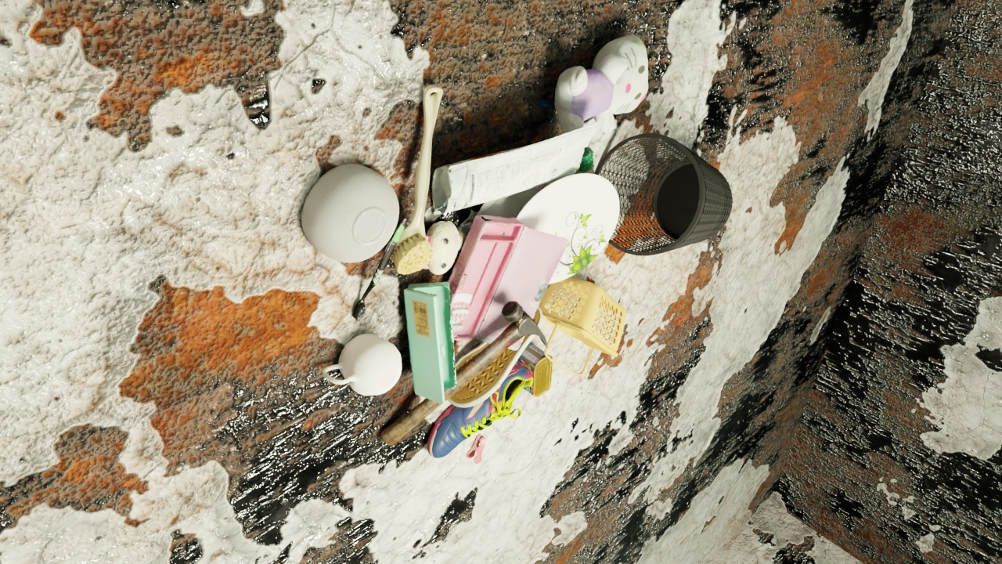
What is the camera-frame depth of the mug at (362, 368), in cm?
108.4
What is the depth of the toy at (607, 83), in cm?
117.0
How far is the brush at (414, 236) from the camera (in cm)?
101.5
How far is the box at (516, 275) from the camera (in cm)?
120.0
